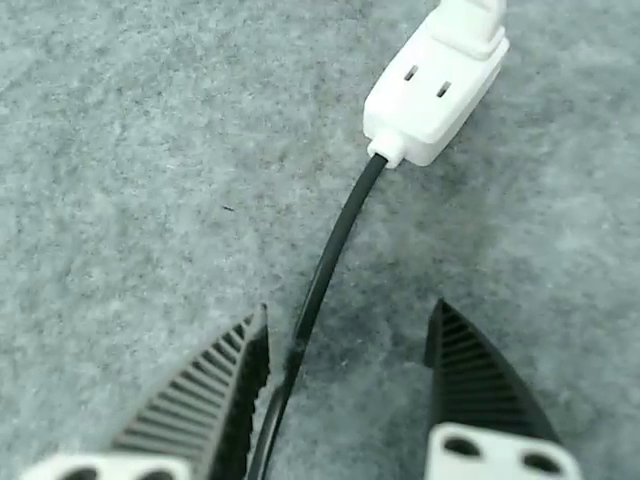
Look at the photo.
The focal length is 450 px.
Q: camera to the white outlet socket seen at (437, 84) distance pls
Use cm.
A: 13.9 centimeters.
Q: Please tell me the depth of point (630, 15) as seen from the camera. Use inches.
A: 6.5 inches.
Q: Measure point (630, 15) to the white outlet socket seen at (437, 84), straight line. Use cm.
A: 8.9 centimeters.
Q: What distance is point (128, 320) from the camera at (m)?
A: 0.158 meters.
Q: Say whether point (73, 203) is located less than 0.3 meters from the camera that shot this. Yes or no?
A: Yes.
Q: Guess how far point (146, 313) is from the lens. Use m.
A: 0.158 meters.
